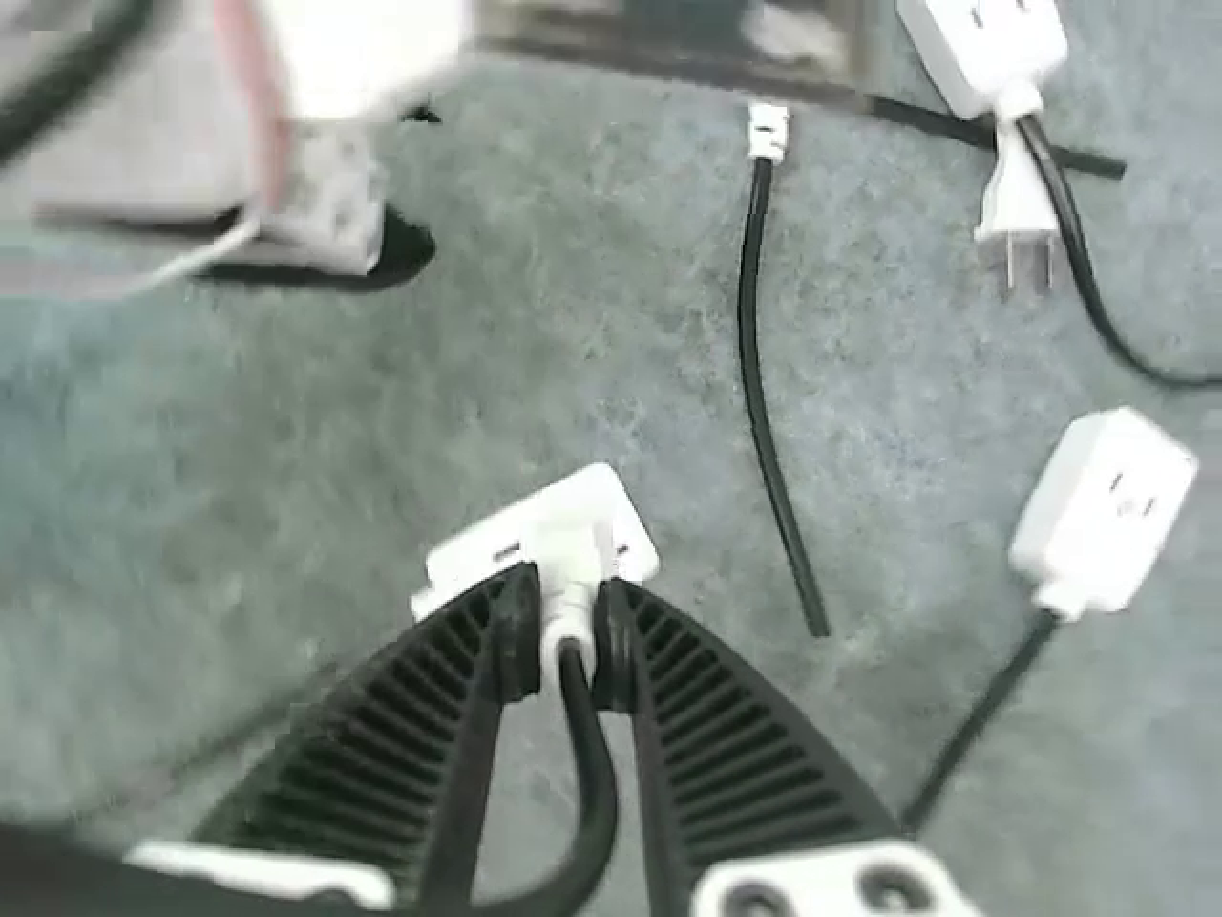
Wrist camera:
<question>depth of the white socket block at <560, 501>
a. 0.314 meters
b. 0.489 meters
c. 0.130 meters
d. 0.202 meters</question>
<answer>d. 0.202 meters</answer>
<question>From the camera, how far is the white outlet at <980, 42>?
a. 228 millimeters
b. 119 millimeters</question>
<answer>a. 228 millimeters</answer>
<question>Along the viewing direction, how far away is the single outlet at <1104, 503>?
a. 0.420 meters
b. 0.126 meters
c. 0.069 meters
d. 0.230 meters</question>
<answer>d. 0.230 meters</answer>
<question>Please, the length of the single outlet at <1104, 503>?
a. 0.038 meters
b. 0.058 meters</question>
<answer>b. 0.058 meters</answer>
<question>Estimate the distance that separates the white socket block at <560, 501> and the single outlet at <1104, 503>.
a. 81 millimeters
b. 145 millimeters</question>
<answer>b. 145 millimeters</answer>
